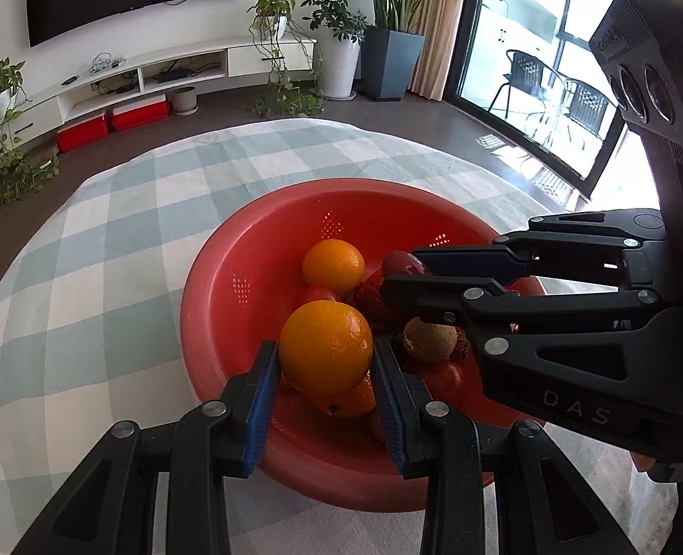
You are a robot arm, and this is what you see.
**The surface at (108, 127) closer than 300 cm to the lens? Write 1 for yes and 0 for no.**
1

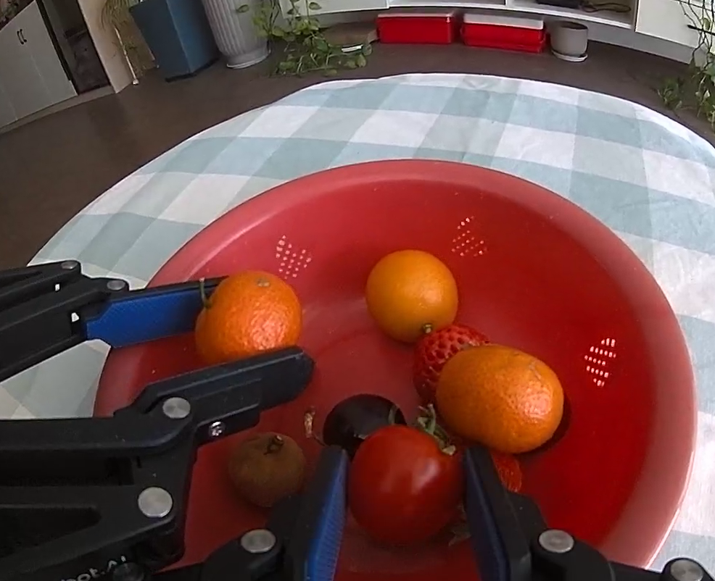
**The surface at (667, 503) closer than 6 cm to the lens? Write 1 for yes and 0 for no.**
0

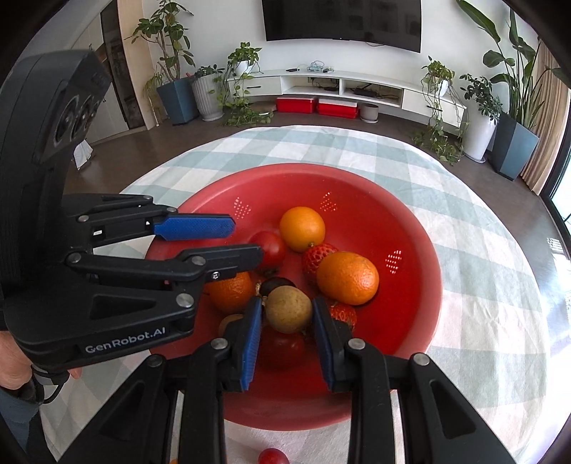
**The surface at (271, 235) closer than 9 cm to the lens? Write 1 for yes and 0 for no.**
0

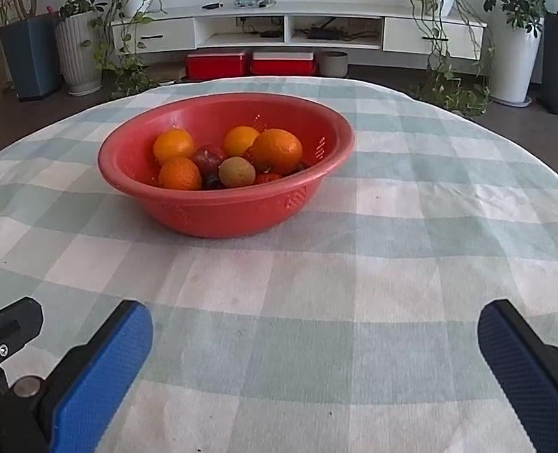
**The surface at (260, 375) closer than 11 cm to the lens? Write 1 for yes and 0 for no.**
0

